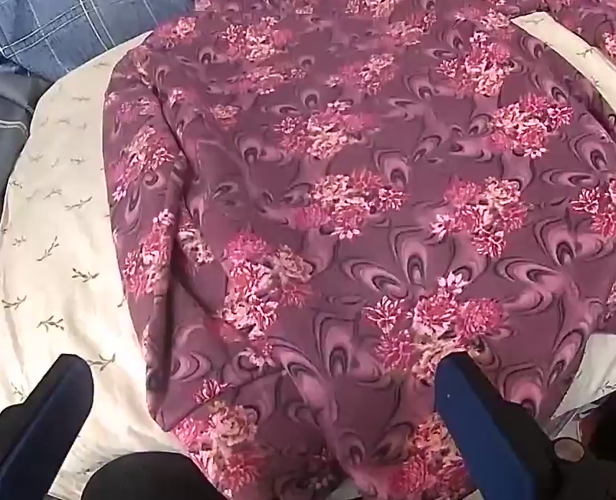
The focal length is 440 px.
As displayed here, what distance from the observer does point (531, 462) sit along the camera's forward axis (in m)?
0.064

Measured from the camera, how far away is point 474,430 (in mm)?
83

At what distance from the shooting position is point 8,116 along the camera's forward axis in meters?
0.474

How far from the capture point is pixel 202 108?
33.2cm

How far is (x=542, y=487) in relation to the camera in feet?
0.189

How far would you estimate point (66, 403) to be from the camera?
0.087m

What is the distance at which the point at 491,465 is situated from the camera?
7.4cm

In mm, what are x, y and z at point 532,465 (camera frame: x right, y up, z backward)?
(39, -37, -63)

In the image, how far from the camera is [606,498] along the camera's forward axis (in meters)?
0.051

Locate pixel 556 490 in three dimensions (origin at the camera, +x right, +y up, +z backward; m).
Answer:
(0.042, -0.040, -0.057)

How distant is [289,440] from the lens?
19.3 centimetres

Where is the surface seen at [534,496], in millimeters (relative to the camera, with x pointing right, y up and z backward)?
(37, -40, -57)
